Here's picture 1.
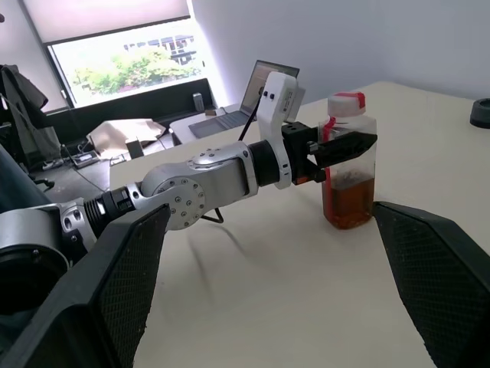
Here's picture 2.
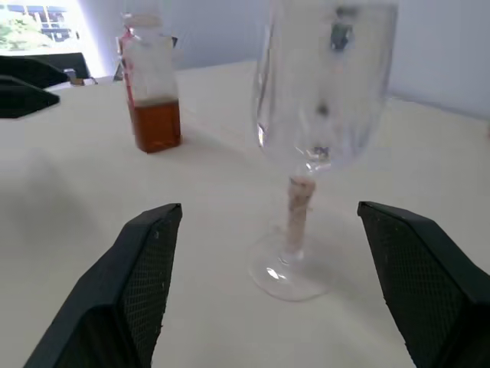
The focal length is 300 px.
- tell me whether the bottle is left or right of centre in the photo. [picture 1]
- right
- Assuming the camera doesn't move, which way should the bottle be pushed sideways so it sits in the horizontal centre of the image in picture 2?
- right
